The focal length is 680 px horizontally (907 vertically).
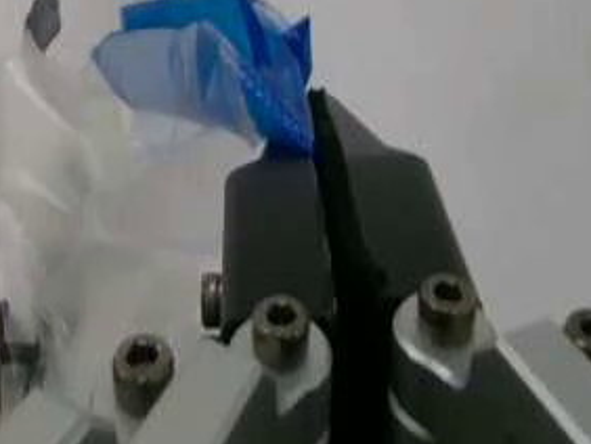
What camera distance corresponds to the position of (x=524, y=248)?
479mm

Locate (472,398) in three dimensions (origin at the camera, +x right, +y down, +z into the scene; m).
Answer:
(0.021, 0.016, 0.086)

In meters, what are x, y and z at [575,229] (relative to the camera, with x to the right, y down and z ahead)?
(0.188, 0.003, 0.478)

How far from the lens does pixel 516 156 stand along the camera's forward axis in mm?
478

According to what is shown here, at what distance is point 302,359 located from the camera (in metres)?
0.088

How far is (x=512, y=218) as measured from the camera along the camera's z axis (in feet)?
1.572

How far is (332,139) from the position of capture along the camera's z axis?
125mm

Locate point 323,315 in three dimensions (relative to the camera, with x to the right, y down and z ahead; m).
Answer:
(0.004, 0.009, 0.094)

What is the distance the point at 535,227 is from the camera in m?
0.479

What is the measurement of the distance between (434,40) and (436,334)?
0.410m

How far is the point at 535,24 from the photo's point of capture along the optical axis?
1.557 ft

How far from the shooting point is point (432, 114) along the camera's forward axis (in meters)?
0.479

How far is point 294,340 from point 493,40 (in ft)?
1.398

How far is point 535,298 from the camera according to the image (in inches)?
18.90
